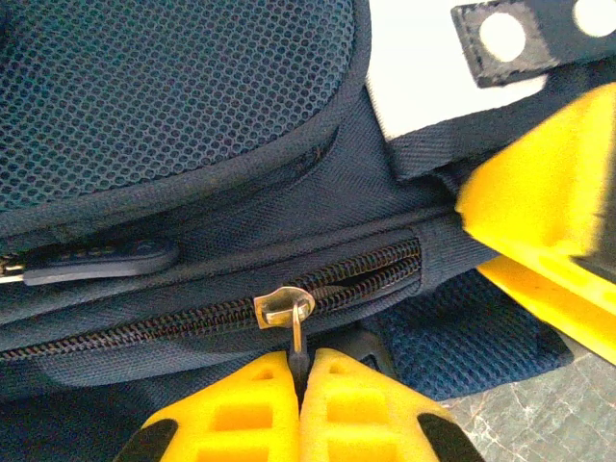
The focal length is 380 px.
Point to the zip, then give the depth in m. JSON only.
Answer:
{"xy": [192, 322], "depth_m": 0.100}

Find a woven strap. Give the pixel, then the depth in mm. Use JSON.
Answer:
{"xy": [428, 143], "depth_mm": 112}

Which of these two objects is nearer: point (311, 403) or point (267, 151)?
point (311, 403)

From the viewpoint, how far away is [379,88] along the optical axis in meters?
0.113

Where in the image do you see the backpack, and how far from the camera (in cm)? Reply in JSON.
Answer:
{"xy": [173, 106], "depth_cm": 9.3}

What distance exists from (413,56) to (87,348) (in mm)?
124

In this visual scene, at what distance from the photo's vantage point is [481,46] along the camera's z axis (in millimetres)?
118

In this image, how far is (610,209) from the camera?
0.062 m

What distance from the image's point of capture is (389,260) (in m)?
0.108

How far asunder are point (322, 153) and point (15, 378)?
102 mm

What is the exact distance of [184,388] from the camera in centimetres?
11.5

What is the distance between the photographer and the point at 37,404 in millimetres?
105

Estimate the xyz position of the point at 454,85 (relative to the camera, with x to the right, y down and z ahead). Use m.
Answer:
(0.047, -0.045, 0.116)

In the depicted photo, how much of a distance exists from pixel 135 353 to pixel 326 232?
61mm

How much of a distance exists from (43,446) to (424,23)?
164 millimetres

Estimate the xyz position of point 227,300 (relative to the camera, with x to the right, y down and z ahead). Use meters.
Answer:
(-0.020, 0.019, 0.102)

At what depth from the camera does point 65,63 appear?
0.091 m

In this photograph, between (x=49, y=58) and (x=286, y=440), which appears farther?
(x=49, y=58)

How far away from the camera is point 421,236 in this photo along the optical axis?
0.111 metres

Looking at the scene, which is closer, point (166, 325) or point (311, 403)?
point (311, 403)
